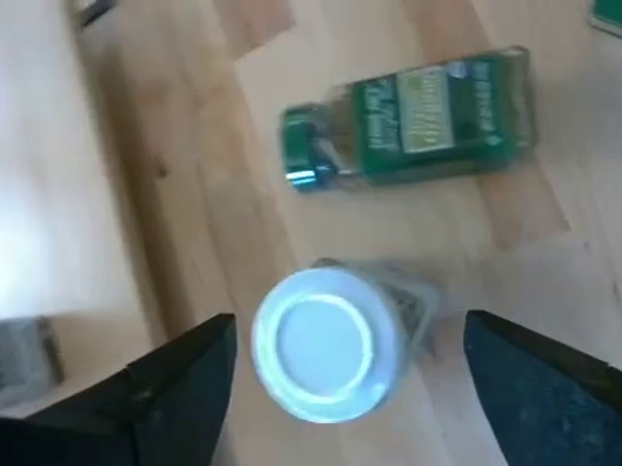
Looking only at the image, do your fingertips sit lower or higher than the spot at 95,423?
higher

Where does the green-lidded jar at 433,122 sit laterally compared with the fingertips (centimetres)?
right by 3.9 centimetres

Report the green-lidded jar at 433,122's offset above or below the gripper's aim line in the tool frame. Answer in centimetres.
up by 4.3 centimetres

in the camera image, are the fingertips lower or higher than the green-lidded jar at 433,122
lower

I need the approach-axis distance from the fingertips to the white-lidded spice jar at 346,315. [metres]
roughly 0.016 metres

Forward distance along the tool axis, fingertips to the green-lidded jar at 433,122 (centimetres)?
roughly 9.3 centimetres

